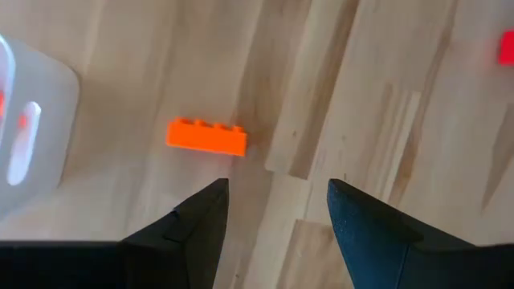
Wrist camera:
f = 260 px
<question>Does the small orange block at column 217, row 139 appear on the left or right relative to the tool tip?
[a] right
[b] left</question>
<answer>b</answer>
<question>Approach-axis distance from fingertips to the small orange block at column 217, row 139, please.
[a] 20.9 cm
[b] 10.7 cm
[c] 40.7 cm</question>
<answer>b</answer>
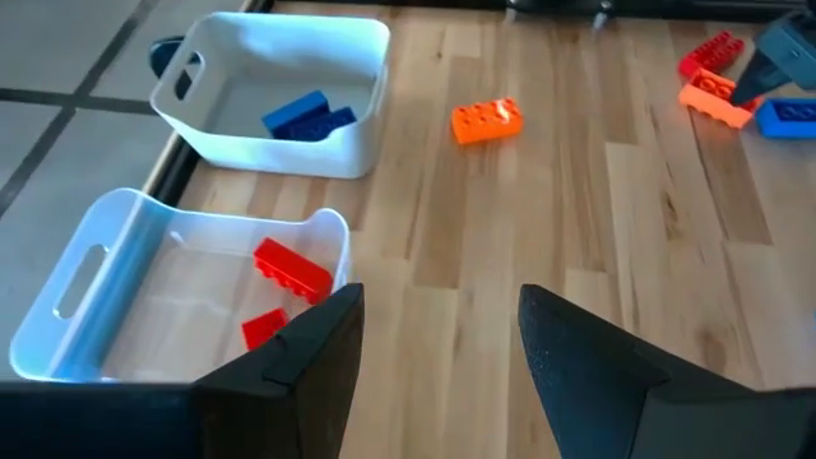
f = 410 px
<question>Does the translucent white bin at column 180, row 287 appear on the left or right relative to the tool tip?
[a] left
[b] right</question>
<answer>a</answer>
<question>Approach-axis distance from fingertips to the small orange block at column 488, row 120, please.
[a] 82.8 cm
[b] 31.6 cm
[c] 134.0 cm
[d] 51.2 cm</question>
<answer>b</answer>
